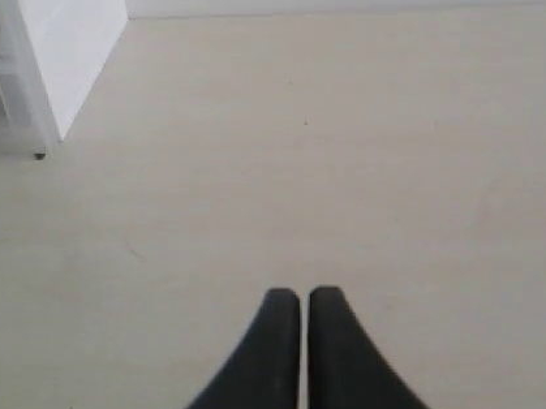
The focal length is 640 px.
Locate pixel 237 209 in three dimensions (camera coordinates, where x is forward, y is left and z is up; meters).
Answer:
(0.351, 0.019, -0.002)

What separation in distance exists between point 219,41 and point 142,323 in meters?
0.300

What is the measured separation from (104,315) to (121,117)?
178 mm

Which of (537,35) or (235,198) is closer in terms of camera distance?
(235,198)

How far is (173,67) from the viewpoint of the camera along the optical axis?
494 millimetres

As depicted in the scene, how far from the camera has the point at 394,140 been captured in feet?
1.294

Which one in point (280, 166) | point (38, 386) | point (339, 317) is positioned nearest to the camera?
point (339, 317)

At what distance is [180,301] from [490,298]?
5.51 inches

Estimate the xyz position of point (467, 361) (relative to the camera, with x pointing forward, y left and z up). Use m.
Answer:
(0.261, -0.078, -0.063)

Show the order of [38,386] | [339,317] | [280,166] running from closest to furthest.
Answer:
1. [339,317]
2. [38,386]
3. [280,166]

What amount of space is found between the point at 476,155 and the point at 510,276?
101 mm

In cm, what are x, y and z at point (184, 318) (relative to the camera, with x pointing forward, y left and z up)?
(29.2, 3.9, -5.0)

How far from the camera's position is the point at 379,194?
351mm

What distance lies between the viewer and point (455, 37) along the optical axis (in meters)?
0.507

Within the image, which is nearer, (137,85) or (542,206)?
(542,206)

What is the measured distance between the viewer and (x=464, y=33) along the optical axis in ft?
1.683

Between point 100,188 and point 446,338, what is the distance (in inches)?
8.28

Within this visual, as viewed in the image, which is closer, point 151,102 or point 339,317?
point 339,317

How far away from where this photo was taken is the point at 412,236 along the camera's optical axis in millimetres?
323

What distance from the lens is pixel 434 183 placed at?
0.356 metres

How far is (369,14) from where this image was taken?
553 mm

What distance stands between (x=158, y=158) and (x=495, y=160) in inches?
7.94

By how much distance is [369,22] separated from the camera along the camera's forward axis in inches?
21.29
